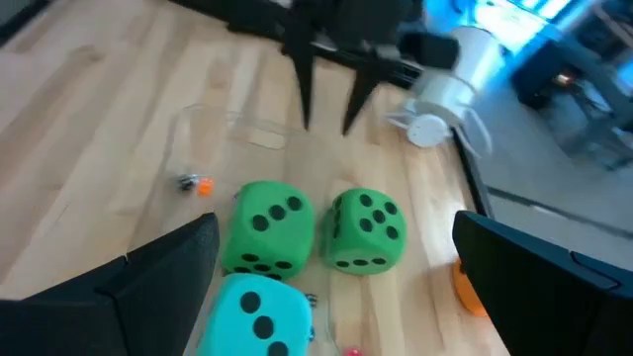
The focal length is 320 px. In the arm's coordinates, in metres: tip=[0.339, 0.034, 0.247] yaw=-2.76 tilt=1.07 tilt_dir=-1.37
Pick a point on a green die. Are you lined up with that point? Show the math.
Green die: pixel (271, 233)
Spot straight below the gripper: (251, 344)
Gap right in the image ≈ 0.006 m
Gap up in the image ≈ 0.092 m
Image right, in the arm's axes = (cos(yaw), sin(yaw)) = (cos(-2.76), sin(-2.76)) = (-0.928, -0.372)
Image up, in the arm's axes = (-sin(yaw), cos(yaw)) = (0.372, -0.928)
Move = gap right · image right + gap up · image up = 0.006 · (-0.928, -0.372) + 0.092 · (0.372, -0.928) = (0.029, -0.088) m
Goal = tip + move = (0.339, 0.034) + (0.029, -0.088) = (0.368, -0.054) m
Distance to move = √(0.029² + (-0.088)²) = 0.093 m
Lined up (within 0.02 m)? 0.093 ≥ 0.02, so no
